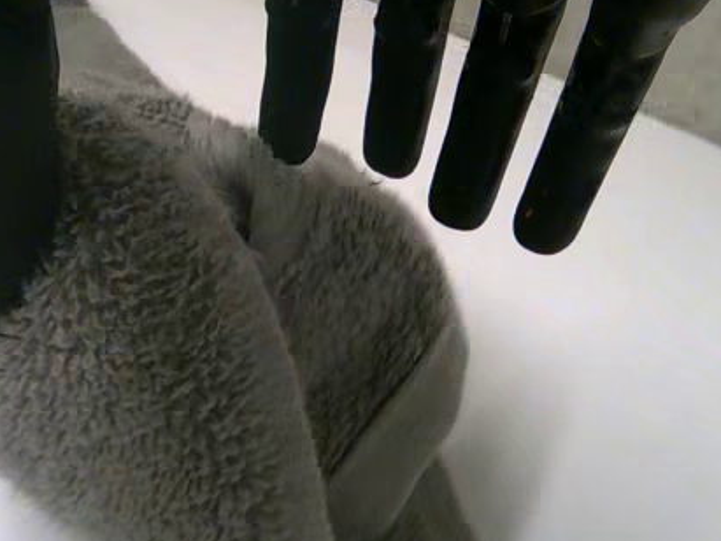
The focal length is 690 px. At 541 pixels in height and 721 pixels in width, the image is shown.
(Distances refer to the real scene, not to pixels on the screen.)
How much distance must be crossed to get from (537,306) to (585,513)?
0.402ft

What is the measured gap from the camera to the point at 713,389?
0.37 metres

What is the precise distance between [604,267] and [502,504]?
0.19 m

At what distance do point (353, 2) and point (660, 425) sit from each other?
0.49 meters

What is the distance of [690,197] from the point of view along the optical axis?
50.8 centimetres

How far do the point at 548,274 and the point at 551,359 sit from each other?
0.210 feet

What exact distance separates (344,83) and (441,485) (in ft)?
1.07

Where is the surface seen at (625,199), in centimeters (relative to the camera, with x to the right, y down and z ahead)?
(17.6, -4.6, 48.3)

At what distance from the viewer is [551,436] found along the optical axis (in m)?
0.32

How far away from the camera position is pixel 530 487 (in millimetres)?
299

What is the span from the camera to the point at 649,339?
15.32 inches

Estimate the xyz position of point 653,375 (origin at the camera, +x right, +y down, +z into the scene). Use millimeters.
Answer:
(151, 55, 369)

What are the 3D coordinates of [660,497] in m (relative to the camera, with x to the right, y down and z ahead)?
(0.132, 0.101, 0.311)

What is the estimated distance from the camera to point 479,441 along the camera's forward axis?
311 millimetres

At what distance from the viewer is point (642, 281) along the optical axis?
0.42m

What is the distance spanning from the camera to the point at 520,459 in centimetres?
30.9

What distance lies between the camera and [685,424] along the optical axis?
349 millimetres
